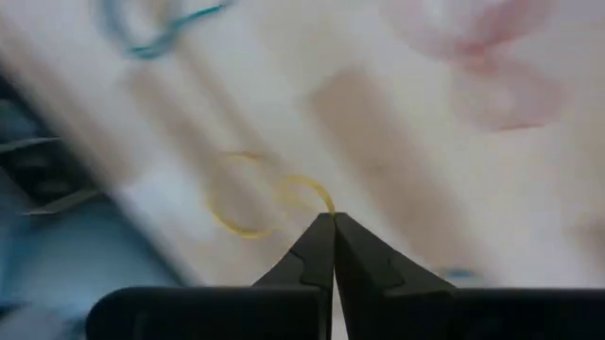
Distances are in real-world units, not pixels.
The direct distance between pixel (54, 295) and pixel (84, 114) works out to 16 centimetres.
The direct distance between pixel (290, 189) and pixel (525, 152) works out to 14 centimetres.
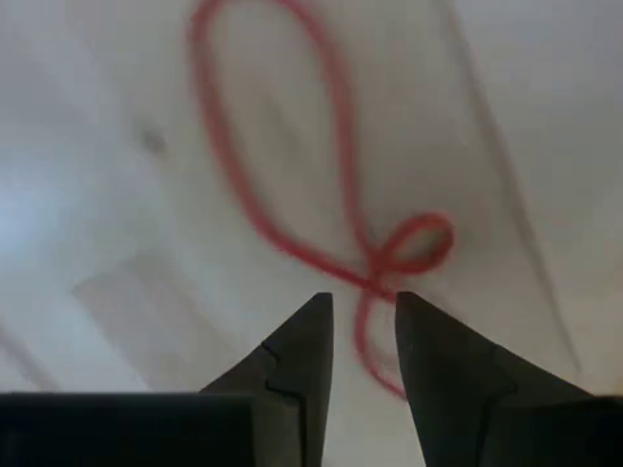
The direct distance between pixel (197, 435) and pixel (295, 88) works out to 8 centimetres.
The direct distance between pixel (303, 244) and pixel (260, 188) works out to 2 centimetres.
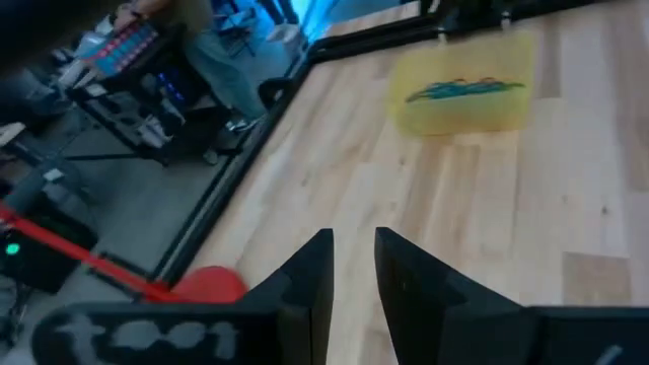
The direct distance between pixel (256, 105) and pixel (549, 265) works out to 253 centimetres.
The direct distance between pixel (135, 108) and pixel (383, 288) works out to 273 centimetres.
